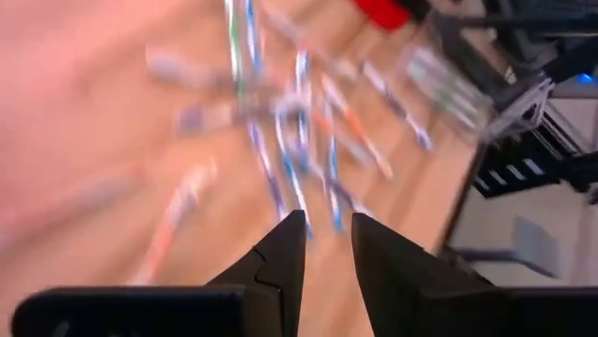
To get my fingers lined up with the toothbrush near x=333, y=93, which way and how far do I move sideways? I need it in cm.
4 cm to the right, roughly.
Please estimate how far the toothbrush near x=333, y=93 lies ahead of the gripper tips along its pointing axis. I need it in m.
About 0.38 m along the axis.
